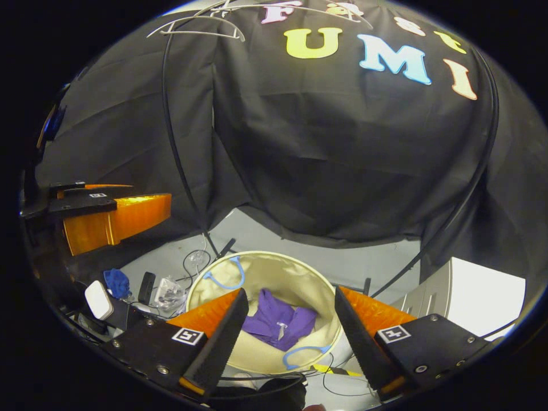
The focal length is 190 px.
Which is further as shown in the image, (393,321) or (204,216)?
(204,216)

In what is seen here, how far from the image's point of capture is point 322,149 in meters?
0.73

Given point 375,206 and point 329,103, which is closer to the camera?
point 329,103

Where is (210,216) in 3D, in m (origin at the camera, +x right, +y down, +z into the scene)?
(-0.425, 0.078, 1.177)

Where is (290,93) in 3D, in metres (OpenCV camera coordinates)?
(0.057, -0.551, 0.652)

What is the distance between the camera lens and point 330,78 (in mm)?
551

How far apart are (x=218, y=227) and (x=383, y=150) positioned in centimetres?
108.5

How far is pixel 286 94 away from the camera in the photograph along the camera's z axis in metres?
0.66

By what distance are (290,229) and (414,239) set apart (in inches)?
33.82

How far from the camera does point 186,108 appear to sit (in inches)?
30.40

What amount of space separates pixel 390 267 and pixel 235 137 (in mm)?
1219

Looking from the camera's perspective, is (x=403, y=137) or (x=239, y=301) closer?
(x=239, y=301)

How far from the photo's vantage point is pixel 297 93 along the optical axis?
643mm

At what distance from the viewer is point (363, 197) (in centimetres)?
78.6

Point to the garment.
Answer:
[277, 320]

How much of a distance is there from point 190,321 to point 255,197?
1.00 metres

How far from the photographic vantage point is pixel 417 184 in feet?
2.15

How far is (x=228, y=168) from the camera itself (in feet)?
3.40
